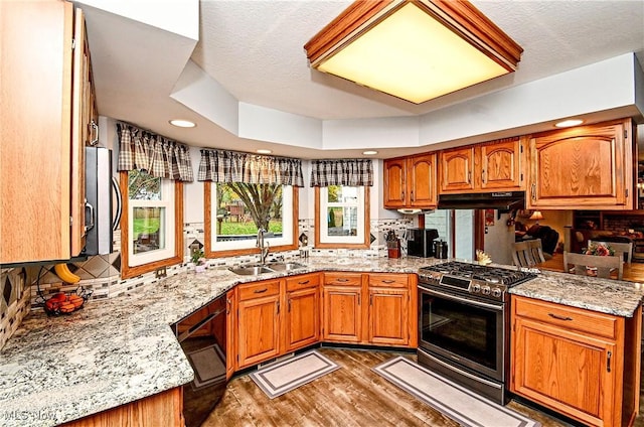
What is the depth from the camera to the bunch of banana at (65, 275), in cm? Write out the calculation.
Opposite edges: (56, 263), (75, 284)
Real size across the view ≈ 17.9 cm
Apparent size = √((75 - 56)² + (284 - 263)²) = 28 px
Focal length ≈ 310 px
Distance from the camera = focal length × real size / apparent size = 310 × 17.9 / 28 = 198.2 cm
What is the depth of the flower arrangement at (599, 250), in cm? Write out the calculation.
Opposite edges: (584, 251), (614, 252)
Real size across the view ≈ 30.1 cm
Apparent size = √((614 - 584)² + (252 - 251)²) = 30 px
Distance from the camera = focal length × real size / apparent size = 310 × 30.1 / 30 = 311.0 cm
